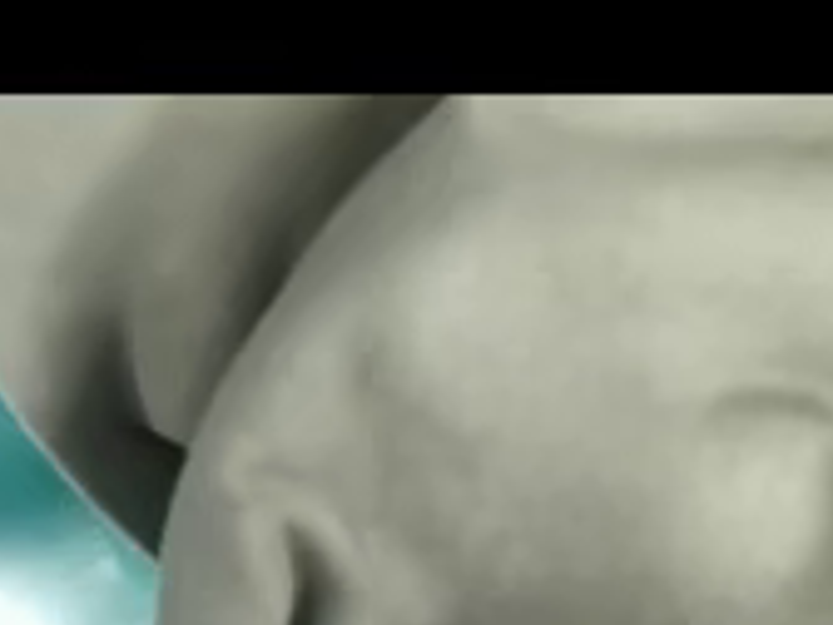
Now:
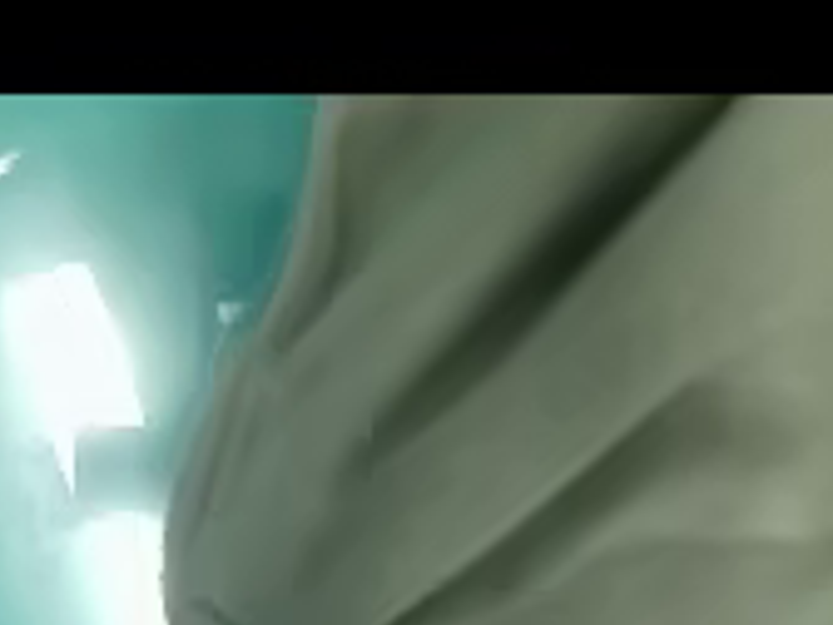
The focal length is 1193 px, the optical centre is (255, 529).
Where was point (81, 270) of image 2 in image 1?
out of view
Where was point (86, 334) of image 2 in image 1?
out of view
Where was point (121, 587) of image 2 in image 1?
out of view
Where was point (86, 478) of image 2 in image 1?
out of view
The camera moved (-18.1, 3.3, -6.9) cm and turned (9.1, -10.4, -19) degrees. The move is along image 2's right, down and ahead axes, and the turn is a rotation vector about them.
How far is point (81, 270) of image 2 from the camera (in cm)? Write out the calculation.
Same point in image 1: out of view, so can't triangulate
Estimated depth ≈ 25.6 cm
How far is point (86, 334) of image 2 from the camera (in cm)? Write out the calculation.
Same point in image 1: out of view, so can't triangulate
Estimated depth ≈ 25.9 cm
